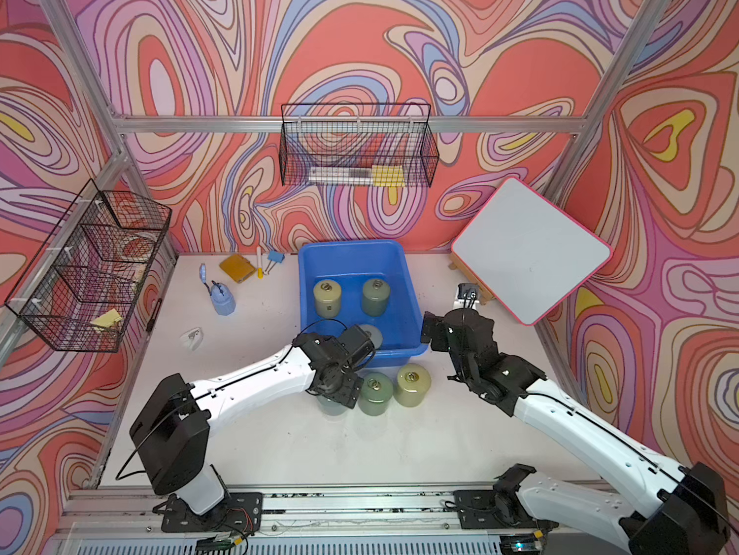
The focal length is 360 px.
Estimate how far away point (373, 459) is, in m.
0.82
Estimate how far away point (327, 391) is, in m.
0.68
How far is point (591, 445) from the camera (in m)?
0.46
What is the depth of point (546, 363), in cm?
97.2
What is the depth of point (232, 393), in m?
0.47
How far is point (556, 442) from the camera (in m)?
0.50
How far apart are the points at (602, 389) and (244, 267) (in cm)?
104.3
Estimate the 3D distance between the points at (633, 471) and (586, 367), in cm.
60.5
